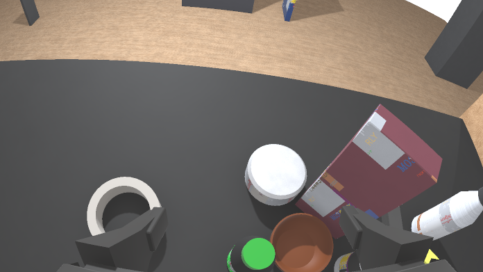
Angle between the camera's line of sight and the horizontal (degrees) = 55
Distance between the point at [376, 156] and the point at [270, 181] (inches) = 6.2
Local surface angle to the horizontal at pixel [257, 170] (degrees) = 0
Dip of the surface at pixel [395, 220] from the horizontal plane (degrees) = 0
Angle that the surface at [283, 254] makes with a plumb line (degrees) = 90
